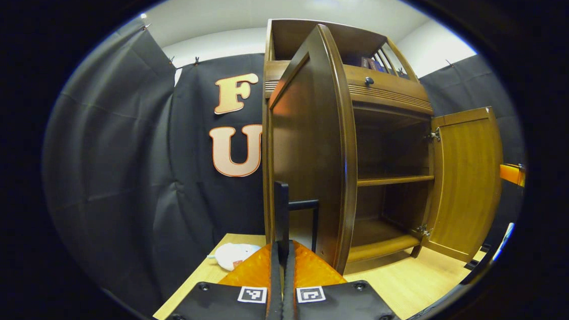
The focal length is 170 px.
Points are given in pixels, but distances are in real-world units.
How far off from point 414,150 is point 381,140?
0.751 ft

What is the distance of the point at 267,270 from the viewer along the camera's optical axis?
83 mm

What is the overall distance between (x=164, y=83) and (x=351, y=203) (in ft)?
3.947

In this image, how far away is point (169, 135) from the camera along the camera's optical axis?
775 millimetres

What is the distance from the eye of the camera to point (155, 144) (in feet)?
2.197

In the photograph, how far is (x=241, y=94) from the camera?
0.861m

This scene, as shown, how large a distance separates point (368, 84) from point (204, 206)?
3.417 feet

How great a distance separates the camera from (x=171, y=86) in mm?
799

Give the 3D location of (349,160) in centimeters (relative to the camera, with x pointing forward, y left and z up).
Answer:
(14.0, -6.0, 0.0)

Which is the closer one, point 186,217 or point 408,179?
point 408,179

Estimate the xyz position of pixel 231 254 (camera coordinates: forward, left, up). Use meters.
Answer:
(0.428, 0.173, -0.349)

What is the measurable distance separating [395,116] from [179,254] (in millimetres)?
1211

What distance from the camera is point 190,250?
69.4 centimetres

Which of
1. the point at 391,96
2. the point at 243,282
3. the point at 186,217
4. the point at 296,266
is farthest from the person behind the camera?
the point at 186,217

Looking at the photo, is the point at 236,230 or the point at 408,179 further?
the point at 236,230

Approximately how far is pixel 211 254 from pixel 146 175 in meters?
0.534

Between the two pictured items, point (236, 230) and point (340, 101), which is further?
point (236, 230)

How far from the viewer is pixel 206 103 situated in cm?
86.9

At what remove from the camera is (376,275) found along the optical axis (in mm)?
329

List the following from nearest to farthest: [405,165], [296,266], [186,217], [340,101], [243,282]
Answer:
[243,282] < [296,266] < [340,101] < [405,165] < [186,217]

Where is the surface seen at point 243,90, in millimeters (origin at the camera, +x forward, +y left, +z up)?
(865, 240, 473)

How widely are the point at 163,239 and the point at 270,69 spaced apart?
0.972 metres

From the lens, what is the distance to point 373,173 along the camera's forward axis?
686mm
